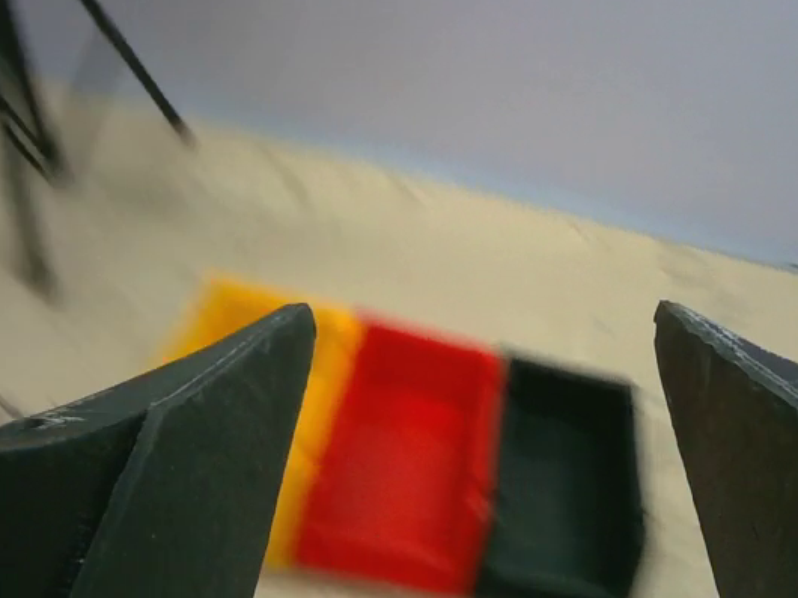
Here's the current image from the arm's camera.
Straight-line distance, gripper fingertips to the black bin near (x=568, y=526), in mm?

Measured from the fingertips, the black bin near (x=568, y=526) is 367 mm away.

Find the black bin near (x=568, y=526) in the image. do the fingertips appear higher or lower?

The fingertips are higher in the image.

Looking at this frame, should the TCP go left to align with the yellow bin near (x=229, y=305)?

Yes

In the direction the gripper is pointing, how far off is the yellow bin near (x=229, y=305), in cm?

The axial distance from the jaws to the yellow bin near (x=229, y=305) is 18.6 cm.

